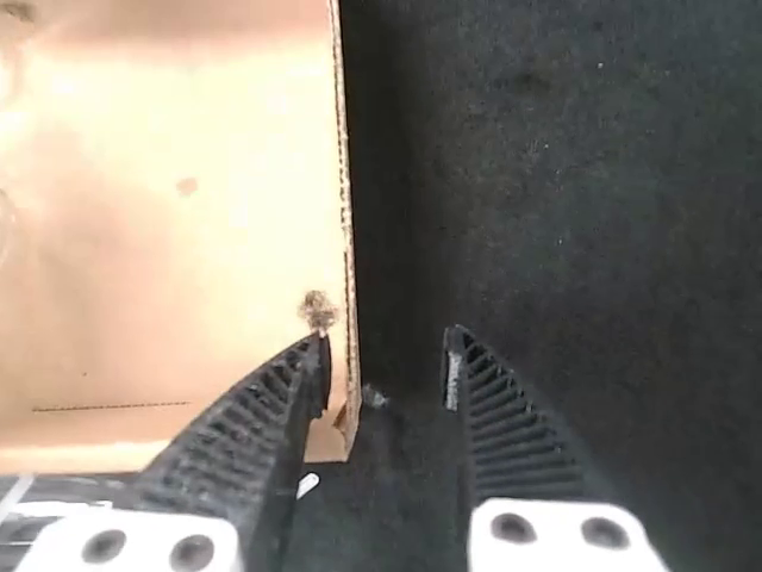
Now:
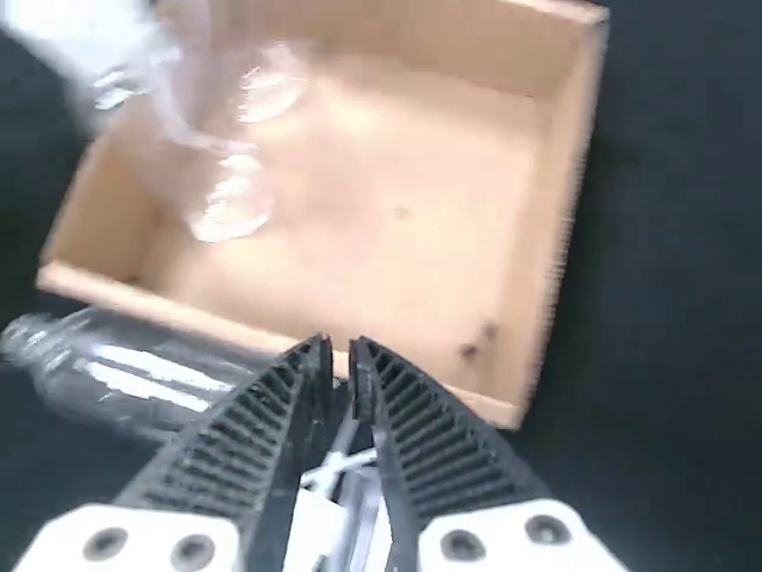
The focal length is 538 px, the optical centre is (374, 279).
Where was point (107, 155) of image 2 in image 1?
out of view
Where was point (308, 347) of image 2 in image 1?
on the gripper
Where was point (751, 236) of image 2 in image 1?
[701, 159]
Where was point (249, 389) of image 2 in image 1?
on the gripper
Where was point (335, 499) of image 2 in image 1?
out of view
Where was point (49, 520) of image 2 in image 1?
out of view
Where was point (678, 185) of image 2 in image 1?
[590, 111]
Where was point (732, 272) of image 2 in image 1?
[683, 215]
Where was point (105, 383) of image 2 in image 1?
out of view
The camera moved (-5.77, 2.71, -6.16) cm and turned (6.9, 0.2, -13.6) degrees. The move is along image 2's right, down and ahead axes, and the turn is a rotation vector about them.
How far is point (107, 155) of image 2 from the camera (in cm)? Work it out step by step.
In image 1: out of view, so can't triangulate
Depth ≈ 19.9 cm
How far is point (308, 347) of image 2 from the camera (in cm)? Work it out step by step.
In image 1: it moves with the camera, so can't triangulate
Depth ≈ 12.6 cm
